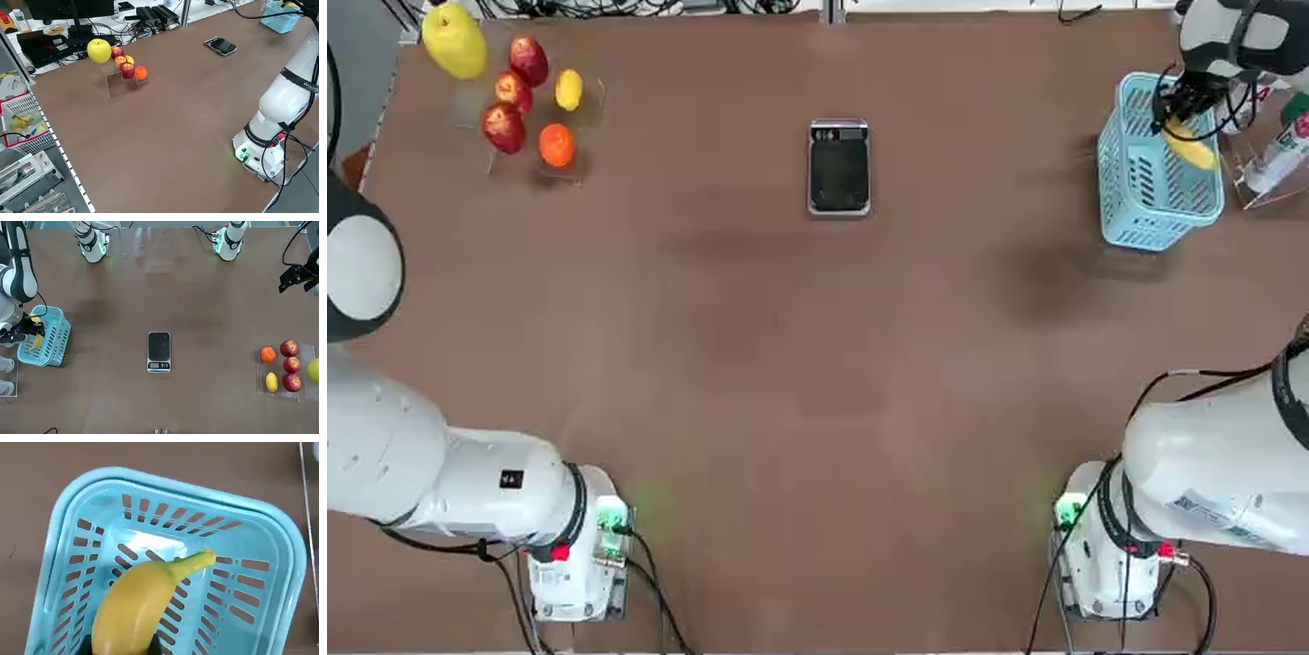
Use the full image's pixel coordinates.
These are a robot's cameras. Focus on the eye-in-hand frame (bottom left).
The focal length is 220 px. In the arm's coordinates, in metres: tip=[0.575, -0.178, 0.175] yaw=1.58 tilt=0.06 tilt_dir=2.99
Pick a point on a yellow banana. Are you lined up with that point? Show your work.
Yellow banana: at (133, 609)
Spot straight below the gripper: (123, 643)
Gap right in the image ~ 0.008 m
Gap up in the image ~ 0.030 m
Image right, in the arm's axes = (cos(yaw), sin(yaw)) = (cos(1.58), sin(1.58)) = (-0.009, 1.000)
Image up, in the arm's axes = (-sin(yaw), cos(yaw)) = (-1.000, -0.009)
Move = gap right * image right + gap up * image up = 0.008 * (-0.009, 1.000) + 0.030 * (-1.000, -0.009) = (-0.030, 0.008) m
New position = tip + move = (0.575, -0.178) + (-0.030, 0.008) = (0.545, -0.170) m
Length of the move = sqrt((-0.030)**2 + 0.008**2) = 0.031 m
Lined up (within 0.02 m)? 0.031 >= 0.02, so no
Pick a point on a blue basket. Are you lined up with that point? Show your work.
Blue basket: at (170, 480)
Spot straight below the gripper: (123, 643)
Gap right in the image ~ 0.036 m
Gap up in the image ~ 0.116 m
Image right, in the arm's axes = (cos(yaw), sin(yaw)) = (cos(1.58), sin(1.58)) = (-0.009, 1.000)
Image up, in the arm's axes = (-sin(yaw), cos(yaw)) = (-1.000, -0.009)
Move = gap right * image right + gap up * image up = 0.036 * (-0.009, 1.000) + 0.116 * (-1.000, -0.009) = (-0.116, 0.035) m
New position = tip + move = (0.575, -0.178) + (-0.116, 0.035) = (0.459, -0.143) m
Length of the move = sqrt((-0.116)**2 + 0.035**2) = 0.121 m
Lined up (within 0.02 m)? 0.121 >= 0.02, so no
